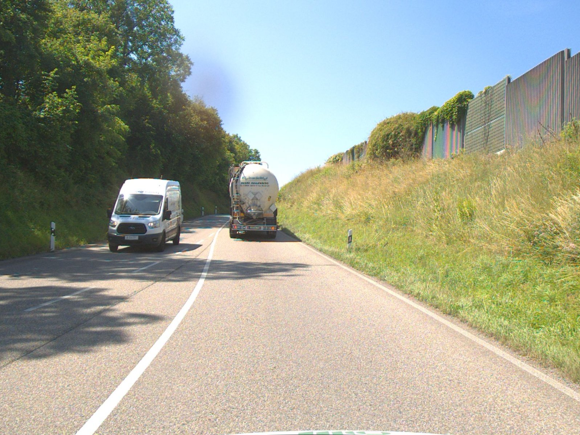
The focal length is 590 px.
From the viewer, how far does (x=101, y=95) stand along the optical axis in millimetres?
31483

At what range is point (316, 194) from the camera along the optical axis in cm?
4316

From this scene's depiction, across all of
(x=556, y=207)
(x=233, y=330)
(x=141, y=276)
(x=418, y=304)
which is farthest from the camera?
(x=141, y=276)

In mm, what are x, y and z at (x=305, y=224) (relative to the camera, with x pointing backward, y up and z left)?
(-37206, -423, -1013)

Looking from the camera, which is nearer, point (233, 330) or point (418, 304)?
point (233, 330)

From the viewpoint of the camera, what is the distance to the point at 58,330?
810 cm

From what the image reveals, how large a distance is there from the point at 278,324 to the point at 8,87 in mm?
26374

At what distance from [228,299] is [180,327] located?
2587 millimetres

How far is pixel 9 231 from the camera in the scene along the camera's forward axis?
2101 cm

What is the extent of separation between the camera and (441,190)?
18.9m

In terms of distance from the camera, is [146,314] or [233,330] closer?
[233,330]

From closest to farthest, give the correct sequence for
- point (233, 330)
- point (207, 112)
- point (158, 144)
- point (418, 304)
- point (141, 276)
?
point (233, 330) < point (418, 304) < point (141, 276) < point (158, 144) < point (207, 112)

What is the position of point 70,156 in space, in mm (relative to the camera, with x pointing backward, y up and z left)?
(-28972, 2848, 10712)

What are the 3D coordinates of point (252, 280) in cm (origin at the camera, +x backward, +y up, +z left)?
(-1350, -139, 85)

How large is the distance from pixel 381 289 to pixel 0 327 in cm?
685

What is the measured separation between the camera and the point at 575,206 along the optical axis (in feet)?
36.2

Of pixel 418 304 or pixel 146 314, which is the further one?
pixel 418 304

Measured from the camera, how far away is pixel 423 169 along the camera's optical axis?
28942 millimetres

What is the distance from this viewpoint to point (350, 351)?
6.68 meters

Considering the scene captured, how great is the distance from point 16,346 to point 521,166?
14819 millimetres

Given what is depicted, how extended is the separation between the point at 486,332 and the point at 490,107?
22942mm

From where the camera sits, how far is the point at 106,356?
6.55m

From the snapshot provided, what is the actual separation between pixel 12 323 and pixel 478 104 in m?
26.2
